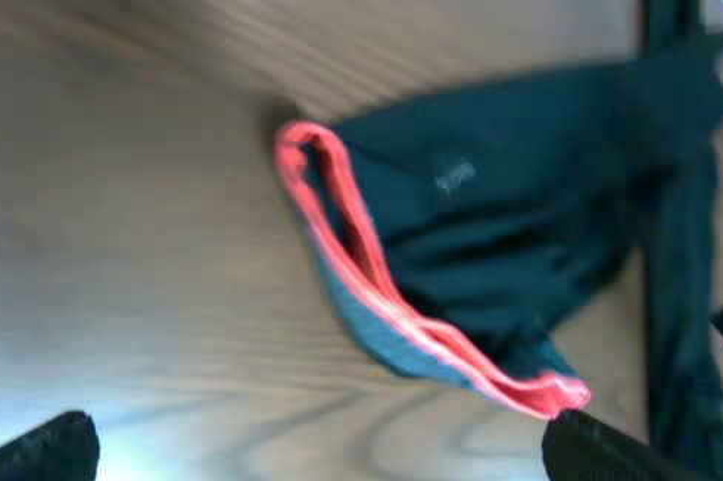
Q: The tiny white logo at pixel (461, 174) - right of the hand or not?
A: Yes.
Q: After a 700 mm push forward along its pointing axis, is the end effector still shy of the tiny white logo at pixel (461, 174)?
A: No.
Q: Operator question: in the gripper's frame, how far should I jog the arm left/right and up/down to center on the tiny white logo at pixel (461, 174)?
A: Right: 112 mm; down: 32 mm.
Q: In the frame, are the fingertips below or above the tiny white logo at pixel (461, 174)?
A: Below.
